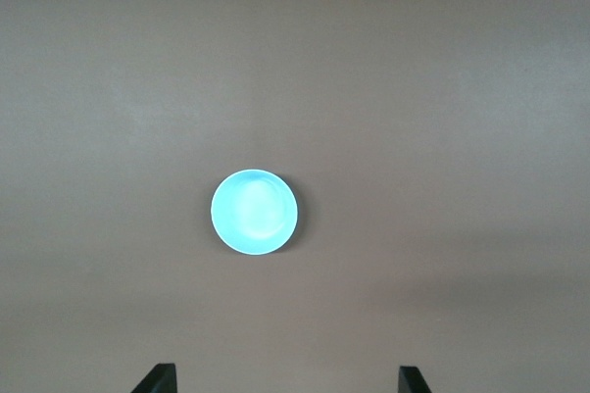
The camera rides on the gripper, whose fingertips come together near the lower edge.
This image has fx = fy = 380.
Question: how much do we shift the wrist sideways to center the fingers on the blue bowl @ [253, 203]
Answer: Best guess: 7.8cm left.

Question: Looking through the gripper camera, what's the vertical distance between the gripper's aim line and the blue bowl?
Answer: You need 6.2cm up.

